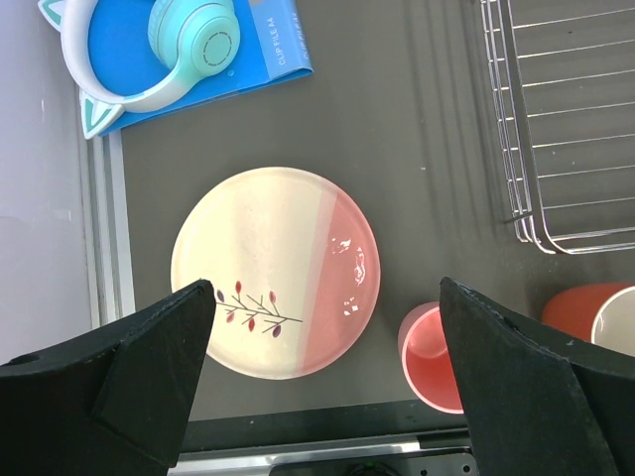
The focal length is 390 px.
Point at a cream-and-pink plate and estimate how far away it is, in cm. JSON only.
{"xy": [283, 245], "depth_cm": 39.0}
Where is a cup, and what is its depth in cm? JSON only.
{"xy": [427, 364], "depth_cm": 35.2}
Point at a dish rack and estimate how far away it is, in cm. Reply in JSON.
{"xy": [561, 55], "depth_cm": 38.8}
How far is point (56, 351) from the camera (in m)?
0.081
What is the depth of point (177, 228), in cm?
40.7
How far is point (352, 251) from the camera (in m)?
0.384
